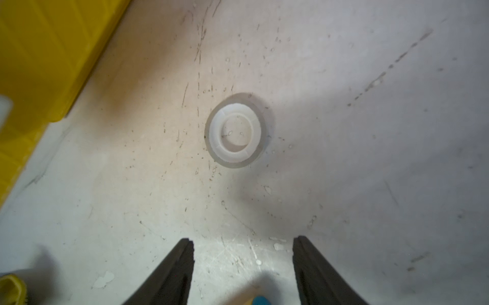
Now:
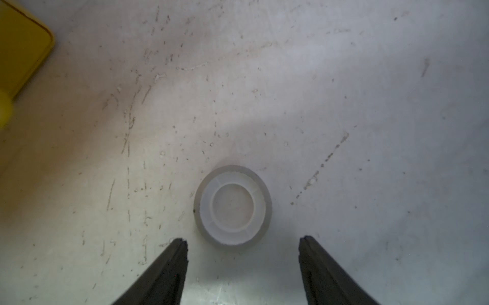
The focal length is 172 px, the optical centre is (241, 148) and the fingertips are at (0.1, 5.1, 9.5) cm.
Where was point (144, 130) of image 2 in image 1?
[213, 40]
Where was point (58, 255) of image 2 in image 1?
[147, 139]
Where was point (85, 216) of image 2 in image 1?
[166, 111]
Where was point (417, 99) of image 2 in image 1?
out of view
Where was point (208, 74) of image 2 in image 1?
out of view
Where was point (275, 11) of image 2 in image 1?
out of view
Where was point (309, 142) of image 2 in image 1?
[379, 42]
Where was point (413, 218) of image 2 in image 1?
out of view
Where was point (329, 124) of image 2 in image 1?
[408, 21]
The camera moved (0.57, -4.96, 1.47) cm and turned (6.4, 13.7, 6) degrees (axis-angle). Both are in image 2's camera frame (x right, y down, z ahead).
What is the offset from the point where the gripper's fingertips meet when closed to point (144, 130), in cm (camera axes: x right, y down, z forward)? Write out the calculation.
In image 1: (213, 40)
Lens distortion: small, but non-square pixels can throw off triangulation
Estimated depth: about 12.2 cm
Right of the camera = (x - centre x) * depth / focal length = (144 - 241) * 12.2 / 172 = -6.9 cm
Down from the camera = (y - centre y) * depth / focal length = (130 - 148) * 12.2 / 172 = -1.3 cm
Offset = (right, down, depth) - fingertips = (-6.9, -1.3, 12.2) - (0.1, 5.1, 9.5) = (-7.0, -6.4, 2.7) cm
Is that point where the fingertips would close? no
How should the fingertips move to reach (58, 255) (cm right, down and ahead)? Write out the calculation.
In image 1: (147, 139)
Lens distortion: small, but non-square pixels can throw off triangulation
Estimated depth: about 11.8 cm
Right of the camera: about -12.6 cm
Down from the camera: about 6.9 cm
Offset = (right, down, depth) - fingertips = (-12.6, 6.9, 11.8) - (0.1, 5.1, 9.5) = (-12.7, 1.8, 2.3) cm
Is that point where the fingertips would close? no
